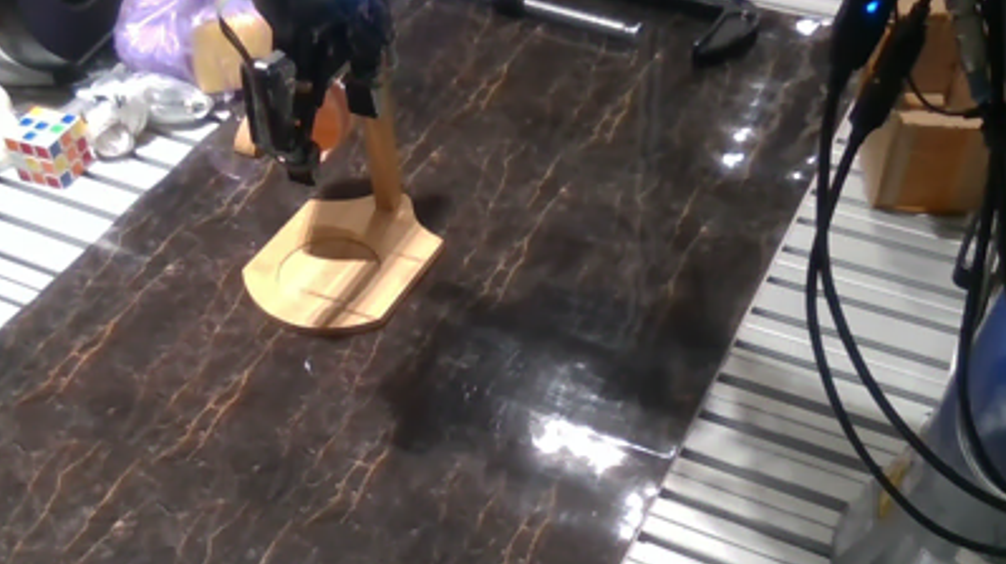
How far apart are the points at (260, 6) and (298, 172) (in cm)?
11.3
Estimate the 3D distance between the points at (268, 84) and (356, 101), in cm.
14.1
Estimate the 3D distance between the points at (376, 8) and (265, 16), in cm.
10.4
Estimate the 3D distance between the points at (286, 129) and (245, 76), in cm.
4.2
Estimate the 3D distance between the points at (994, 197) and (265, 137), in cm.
44.7
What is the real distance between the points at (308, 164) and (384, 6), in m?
0.13
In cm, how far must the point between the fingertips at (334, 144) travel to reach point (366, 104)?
4.3
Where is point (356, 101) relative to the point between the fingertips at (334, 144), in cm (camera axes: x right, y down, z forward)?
1.4, -3.6, 2.1
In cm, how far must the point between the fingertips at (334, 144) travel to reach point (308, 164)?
5.0
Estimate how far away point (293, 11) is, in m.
0.72
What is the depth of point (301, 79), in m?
0.76
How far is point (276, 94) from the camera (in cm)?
72.8
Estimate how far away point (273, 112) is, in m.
0.73
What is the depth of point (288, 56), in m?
0.74
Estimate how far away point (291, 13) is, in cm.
71.8
